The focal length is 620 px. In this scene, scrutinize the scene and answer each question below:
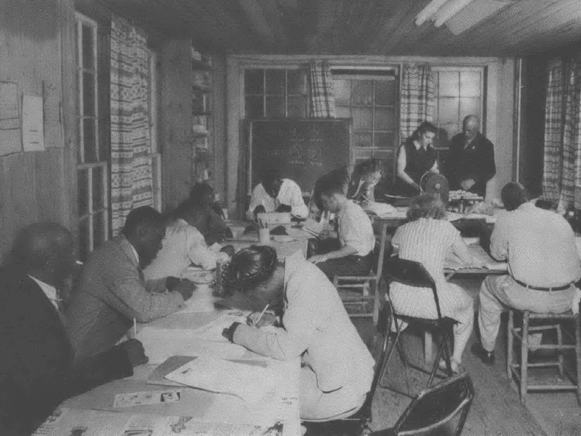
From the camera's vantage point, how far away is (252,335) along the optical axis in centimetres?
258

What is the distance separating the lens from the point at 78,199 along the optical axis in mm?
4777

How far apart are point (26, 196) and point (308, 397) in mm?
1765

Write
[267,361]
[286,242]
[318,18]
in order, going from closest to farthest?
[267,361] < [286,242] < [318,18]

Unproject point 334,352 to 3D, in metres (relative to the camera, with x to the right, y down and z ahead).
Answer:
(0.18, 0.56, 2.55)

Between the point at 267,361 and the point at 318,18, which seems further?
the point at 318,18

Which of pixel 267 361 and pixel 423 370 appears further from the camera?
pixel 423 370

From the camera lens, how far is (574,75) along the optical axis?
7.41 metres

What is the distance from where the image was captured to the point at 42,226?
8.81ft

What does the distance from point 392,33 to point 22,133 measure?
4.66m

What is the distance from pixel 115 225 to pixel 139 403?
312 cm

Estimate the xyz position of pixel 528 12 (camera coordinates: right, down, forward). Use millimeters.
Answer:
(2130, -1840, 5525)

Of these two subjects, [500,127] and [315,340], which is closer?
[315,340]

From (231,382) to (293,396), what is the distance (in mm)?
235

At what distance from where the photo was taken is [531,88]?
866 cm

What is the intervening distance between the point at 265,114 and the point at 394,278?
17.3 feet

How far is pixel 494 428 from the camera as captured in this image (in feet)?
11.5

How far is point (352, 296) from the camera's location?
617cm

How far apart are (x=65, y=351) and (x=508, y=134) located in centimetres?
778

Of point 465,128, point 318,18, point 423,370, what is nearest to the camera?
point 423,370

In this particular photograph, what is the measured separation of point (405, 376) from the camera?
4.29 metres

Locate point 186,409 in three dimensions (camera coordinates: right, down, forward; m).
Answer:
(-0.34, 0.63, 2.04)

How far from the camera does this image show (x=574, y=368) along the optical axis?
4.37 meters
